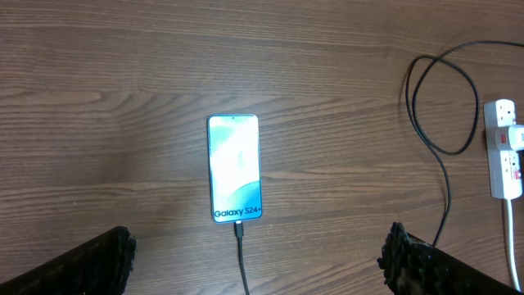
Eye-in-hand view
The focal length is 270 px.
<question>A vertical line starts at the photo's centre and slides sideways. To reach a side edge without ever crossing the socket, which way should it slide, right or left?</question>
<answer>left</answer>
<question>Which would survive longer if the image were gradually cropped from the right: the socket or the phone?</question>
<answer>the phone</answer>
